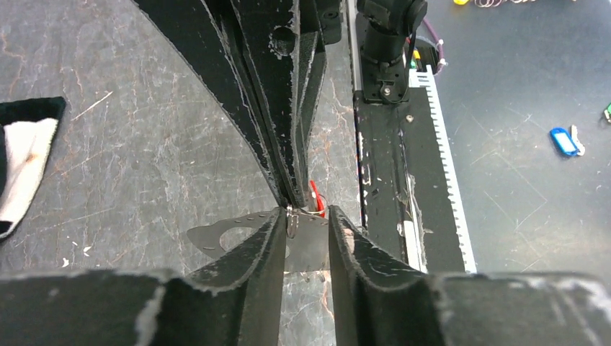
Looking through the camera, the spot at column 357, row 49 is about 517 mm away.
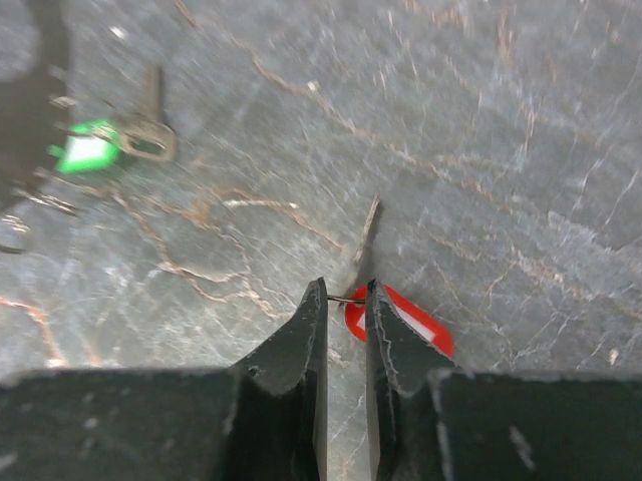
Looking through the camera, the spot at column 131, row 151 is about 210 mm away.
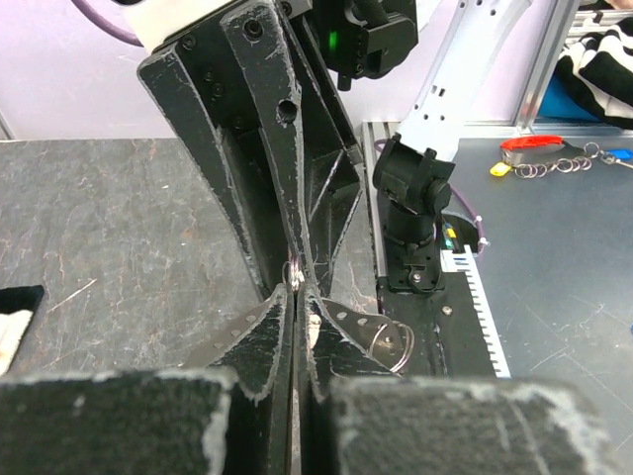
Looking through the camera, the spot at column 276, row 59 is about 162 mm away.
